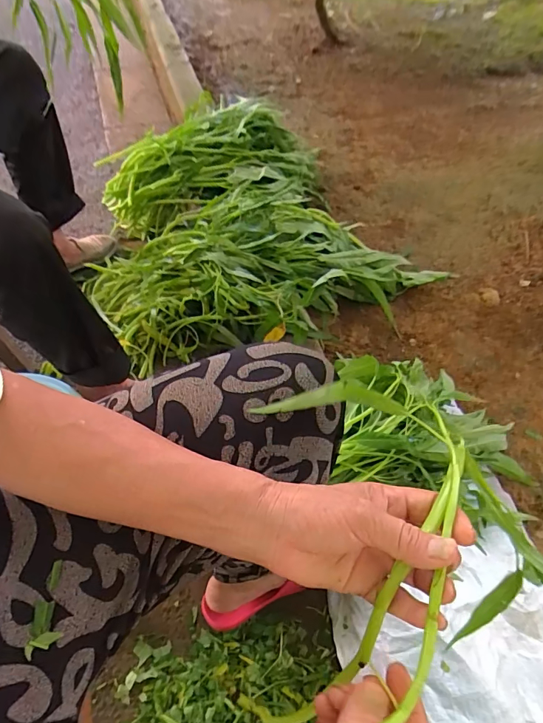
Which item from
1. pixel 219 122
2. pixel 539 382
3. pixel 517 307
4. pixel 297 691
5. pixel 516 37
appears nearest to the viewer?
pixel 297 691

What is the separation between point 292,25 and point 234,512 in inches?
83.79

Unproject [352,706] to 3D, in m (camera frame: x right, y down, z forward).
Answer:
(0.043, 0.186, 0.200)

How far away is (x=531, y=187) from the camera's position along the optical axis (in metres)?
1.292

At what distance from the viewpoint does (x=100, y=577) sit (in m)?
0.293

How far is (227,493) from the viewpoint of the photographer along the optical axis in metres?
0.266

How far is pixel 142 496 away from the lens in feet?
0.889

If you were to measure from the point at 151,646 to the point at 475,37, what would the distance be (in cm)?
236.3

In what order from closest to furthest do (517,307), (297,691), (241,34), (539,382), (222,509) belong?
(222,509) → (297,691) → (539,382) → (517,307) → (241,34)

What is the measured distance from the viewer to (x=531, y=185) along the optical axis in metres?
1.297

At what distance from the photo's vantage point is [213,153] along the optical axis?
44.02 inches

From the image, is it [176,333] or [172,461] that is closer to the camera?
[172,461]

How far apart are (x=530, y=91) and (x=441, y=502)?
2.027 meters

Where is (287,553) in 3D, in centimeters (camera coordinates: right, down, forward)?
(1.0, 12.1, 24.9)

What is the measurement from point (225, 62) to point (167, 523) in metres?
1.829

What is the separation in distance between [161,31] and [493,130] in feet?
4.010

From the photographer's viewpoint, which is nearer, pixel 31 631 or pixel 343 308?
pixel 31 631

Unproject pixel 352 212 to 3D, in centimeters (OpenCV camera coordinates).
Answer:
(21.3, -36.7, 123.3)

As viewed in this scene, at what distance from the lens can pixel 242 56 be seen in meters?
1.713

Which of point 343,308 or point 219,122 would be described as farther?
point 219,122

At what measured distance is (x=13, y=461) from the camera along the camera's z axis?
27.7 cm

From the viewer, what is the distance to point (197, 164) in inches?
44.20

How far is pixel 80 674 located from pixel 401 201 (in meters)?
1.280
